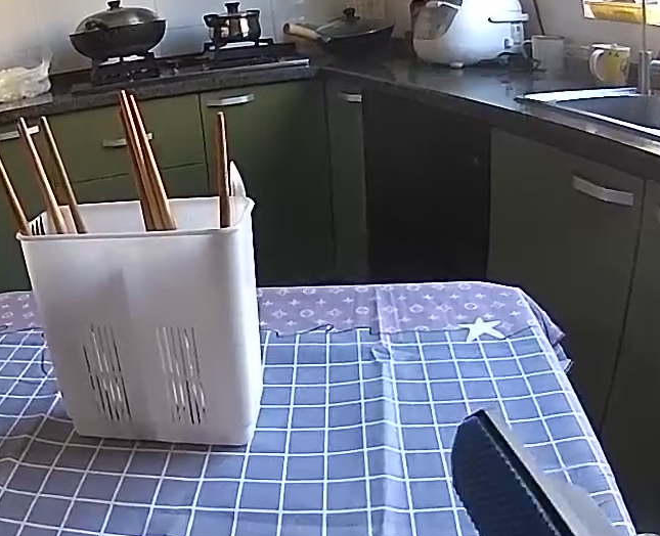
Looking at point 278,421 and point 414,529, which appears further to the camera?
point 278,421

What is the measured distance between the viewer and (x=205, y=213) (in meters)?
0.399

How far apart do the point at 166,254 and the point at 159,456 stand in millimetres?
147

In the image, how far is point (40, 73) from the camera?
5.966 feet

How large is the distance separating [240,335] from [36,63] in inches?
73.77

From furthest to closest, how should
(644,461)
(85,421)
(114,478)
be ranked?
(644,461), (85,421), (114,478)

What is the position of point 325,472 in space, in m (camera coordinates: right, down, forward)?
(0.001, 0.129, 0.388)

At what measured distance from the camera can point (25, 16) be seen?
195.3 cm

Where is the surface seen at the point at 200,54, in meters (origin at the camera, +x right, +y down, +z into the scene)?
(-0.445, -0.764, 2.132)

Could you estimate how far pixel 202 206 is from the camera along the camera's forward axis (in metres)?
0.401

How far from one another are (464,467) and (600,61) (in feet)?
4.712

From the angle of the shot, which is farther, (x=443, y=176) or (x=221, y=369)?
(x=443, y=176)

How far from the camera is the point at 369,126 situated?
5.441ft

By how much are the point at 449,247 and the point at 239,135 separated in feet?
2.640

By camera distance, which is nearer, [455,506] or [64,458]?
[455,506]

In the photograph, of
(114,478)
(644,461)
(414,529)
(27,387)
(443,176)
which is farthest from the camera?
(443,176)

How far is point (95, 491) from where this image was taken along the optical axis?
364 millimetres

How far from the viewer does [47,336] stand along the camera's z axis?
379 millimetres

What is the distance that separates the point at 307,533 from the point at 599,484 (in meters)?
0.186

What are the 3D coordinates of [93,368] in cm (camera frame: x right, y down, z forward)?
(-15.2, 6.7, 38.8)

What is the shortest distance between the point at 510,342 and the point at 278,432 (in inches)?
8.53

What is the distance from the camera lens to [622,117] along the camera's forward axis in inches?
46.40

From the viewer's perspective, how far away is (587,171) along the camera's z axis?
91.4 centimetres
